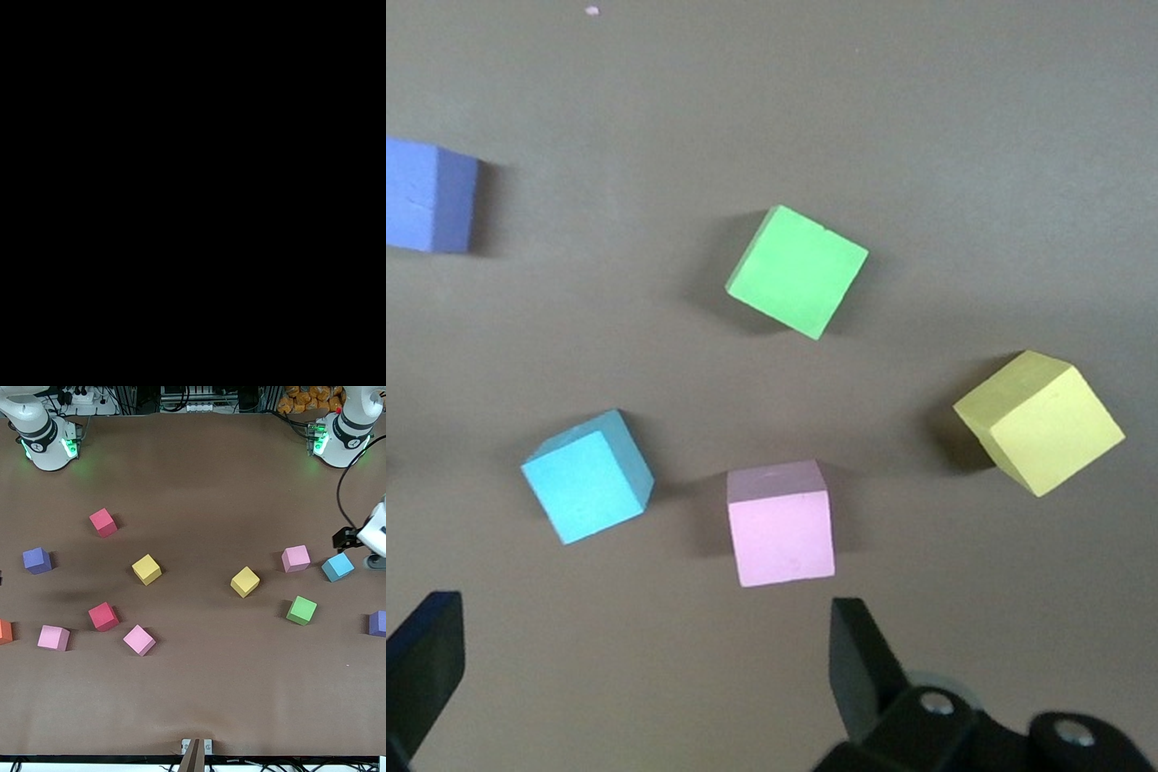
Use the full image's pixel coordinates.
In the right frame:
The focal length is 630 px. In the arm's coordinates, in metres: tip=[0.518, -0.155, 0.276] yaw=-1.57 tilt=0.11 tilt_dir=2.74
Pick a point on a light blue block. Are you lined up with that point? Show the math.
Light blue block: pixel (588, 475)
Going straight down, the gripper lands at: (689, 404)
Gap right in the image ~ -0.063 m
Gap up in the image ~ -0.033 m
Image right, in the arm's axes = (cos(yaw), sin(yaw)) = (cos(-1.57), sin(-1.57)) = (0.001, -1.000)
Image up, in the arm's axes = (-sin(yaw), cos(yaw)) = (1.000, 0.001)
Move = gap right * image right + gap up * image up = -0.063 * (0.001, -1.000) + (-0.033) * (1.000, 0.001) = (-0.033, 0.063) m
Target = tip + move = (0.518, -0.155) + (-0.033, 0.063) = (0.485, -0.092) m
Distance to move = sqrt((-0.033)**2 + 0.063**2) = 0.071 m
Lined up (within 0.02 m)? 0.071 >= 0.02, so no
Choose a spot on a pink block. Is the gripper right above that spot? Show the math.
Pink block: pixel (779, 523)
Going straight down, the gripper lands at: (689, 404)
Gap right in the image ~ 0.058 m
Gap up in the image ~ -0.065 m
Image right, in the arm's axes = (cos(yaw), sin(yaw)) = (cos(-1.57), sin(-1.57)) = (0.001, -1.000)
Image up, in the arm's axes = (-sin(yaw), cos(yaw)) = (1.000, 0.001)
Move = gap right * image right + gap up * image up = 0.058 * (0.001, -1.000) + (-0.065) * (1.000, 0.001) = (-0.065, -0.058) m
Target = tip + move = (0.518, -0.155) + (-0.065, -0.058) = (0.453, -0.213) m
Distance to move = sqrt((-0.065)**2 + (-0.058)**2) = 0.087 m
Lined up (within 0.02 m)? 0.087 >= 0.02, so no
